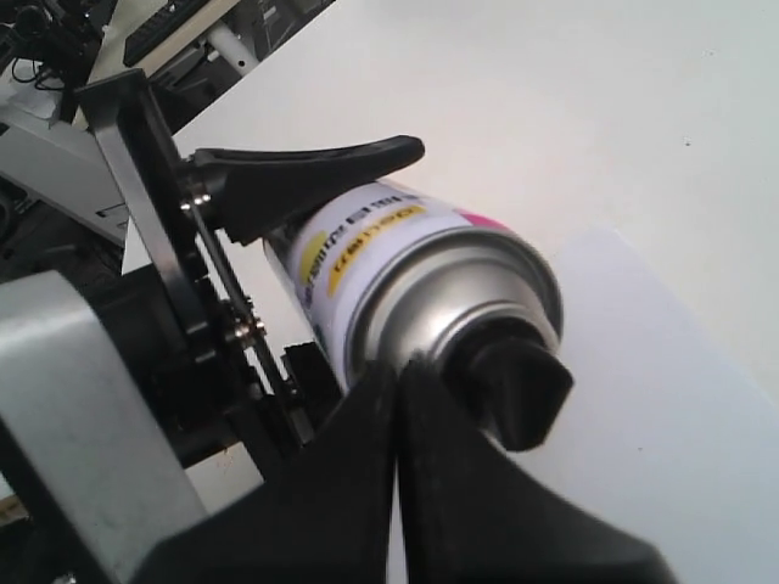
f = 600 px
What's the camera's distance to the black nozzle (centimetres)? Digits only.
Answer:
12.0
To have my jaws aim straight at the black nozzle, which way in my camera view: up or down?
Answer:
up
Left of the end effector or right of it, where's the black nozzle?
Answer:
right
